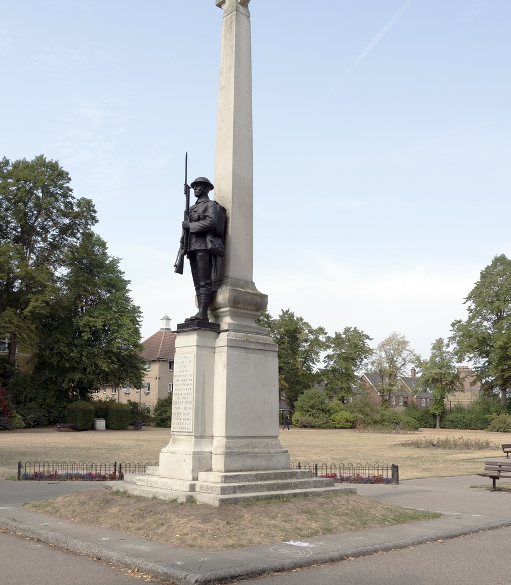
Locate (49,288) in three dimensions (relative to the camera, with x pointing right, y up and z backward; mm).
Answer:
(-13914, 302, -42279)

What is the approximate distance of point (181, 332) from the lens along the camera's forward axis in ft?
33.9

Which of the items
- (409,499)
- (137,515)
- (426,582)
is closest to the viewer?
(426,582)

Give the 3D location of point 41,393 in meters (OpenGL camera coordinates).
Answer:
(-15.60, -7.36, -45.71)

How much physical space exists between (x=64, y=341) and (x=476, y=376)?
40.9 metres

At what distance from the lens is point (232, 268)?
428 inches

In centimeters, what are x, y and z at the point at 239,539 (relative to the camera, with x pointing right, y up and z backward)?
(-19, -294, -759)

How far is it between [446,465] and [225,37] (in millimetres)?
18038

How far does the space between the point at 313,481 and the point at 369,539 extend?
2.10m

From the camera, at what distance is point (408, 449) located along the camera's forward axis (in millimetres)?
33578

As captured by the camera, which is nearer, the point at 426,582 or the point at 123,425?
the point at 426,582

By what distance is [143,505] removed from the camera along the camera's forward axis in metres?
8.91

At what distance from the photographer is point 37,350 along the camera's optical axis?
45322 mm

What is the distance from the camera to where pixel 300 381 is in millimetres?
73658

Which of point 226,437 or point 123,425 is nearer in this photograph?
point 226,437

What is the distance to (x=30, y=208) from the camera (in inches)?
1762

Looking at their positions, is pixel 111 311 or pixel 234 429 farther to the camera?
pixel 111 311

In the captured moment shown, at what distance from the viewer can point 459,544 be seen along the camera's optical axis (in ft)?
28.1

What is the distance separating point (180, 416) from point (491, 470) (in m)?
10.2

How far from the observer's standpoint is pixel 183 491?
9106mm

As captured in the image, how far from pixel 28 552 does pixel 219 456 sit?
302 cm

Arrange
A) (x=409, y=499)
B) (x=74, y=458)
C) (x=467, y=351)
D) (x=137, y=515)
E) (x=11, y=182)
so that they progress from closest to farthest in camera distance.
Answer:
(x=137, y=515)
(x=409, y=499)
(x=74, y=458)
(x=11, y=182)
(x=467, y=351)

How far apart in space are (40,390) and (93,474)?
1253 inches
